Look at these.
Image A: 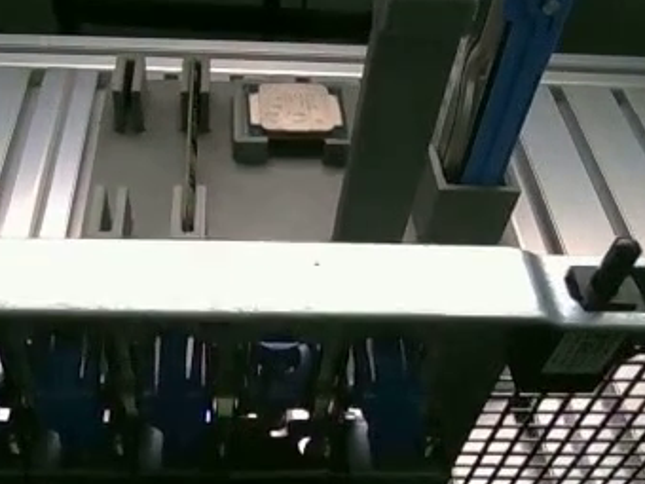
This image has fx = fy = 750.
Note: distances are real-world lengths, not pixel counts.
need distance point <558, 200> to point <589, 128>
about 3.0 inches
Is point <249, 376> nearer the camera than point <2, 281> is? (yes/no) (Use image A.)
no
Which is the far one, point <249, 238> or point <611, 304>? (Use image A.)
point <249, 238>
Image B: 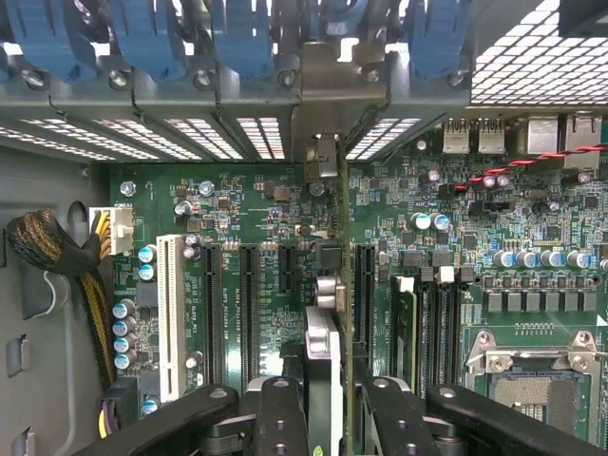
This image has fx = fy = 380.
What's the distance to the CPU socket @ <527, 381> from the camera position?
about 8.1 inches
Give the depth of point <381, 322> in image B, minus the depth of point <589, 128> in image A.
-10.6 inches
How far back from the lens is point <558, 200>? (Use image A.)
about 16.5 inches
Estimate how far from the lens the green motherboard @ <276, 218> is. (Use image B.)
about 7.9 inches
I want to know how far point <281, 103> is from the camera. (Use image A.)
about 16.6 inches
